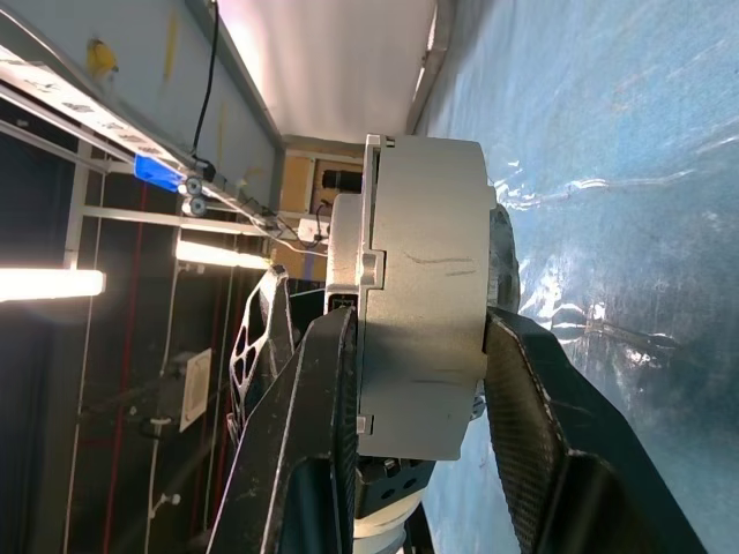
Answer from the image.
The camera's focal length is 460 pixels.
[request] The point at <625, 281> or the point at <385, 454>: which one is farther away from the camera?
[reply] Farther: the point at <625, 281>
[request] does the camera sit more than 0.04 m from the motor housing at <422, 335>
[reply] Yes
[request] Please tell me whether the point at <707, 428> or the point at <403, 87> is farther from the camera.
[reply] The point at <403, 87> sits farther back.
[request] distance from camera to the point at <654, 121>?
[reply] I'd say 0.167 m.
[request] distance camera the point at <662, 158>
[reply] Somewhere near 0.160 m.
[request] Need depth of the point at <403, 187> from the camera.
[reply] Close to 0.097 m.
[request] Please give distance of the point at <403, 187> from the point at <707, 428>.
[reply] roughly 0.111 m
